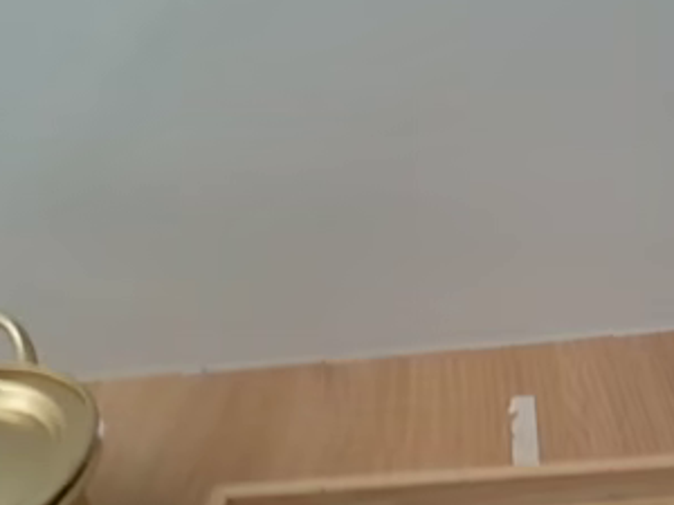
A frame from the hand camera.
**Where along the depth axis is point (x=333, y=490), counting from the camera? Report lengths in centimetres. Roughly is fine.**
35 centimetres from the camera.

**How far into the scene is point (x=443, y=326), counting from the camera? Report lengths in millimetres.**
The camera is 489 millimetres from point (x=443, y=326).

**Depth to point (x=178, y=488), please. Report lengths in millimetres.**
It's 416 millimetres away.

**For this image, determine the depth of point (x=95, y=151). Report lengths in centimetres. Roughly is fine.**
I'd estimate 48 centimetres.

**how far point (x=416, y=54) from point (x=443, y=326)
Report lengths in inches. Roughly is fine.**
6 inches or so.

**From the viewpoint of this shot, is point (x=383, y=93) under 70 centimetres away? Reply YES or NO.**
YES.

